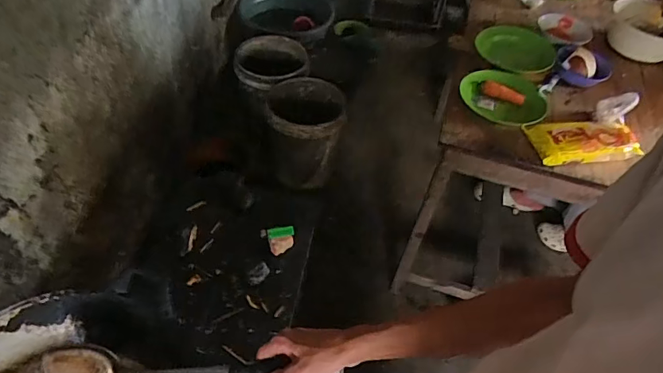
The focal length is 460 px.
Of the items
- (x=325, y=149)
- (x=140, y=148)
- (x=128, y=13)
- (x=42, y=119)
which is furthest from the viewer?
(x=325, y=149)

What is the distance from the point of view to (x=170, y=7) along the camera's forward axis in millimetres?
1632

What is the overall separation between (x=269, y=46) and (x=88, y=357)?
64.11 inches

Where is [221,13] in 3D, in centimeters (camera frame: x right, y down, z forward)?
(-49.6, -77.8, 207.2)

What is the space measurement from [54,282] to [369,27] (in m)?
2.146

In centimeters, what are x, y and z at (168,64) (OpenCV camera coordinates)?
(-60.7, -45.2, 169.9)

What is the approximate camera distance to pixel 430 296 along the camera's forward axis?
5.476ft

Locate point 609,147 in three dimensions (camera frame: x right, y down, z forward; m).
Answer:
(0.616, -0.085, 1.028)

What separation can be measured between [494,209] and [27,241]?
5.224ft

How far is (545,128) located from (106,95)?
46.45 inches

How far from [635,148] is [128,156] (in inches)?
57.56

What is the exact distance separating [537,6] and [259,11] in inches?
55.25

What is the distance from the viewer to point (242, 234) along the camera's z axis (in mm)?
1155

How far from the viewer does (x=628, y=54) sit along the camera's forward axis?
1.293 metres

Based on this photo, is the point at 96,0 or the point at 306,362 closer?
the point at 306,362

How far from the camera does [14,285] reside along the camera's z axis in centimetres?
102.5

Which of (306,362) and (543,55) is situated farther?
(543,55)

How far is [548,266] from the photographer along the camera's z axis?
1.801 m

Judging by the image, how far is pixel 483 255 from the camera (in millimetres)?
1794

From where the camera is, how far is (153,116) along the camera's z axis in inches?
64.21

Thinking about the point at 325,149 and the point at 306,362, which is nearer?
the point at 306,362

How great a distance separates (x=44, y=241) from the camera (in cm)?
111.2

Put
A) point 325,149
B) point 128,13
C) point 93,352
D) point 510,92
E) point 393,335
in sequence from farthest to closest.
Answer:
point 325,149 > point 128,13 > point 510,92 > point 93,352 > point 393,335
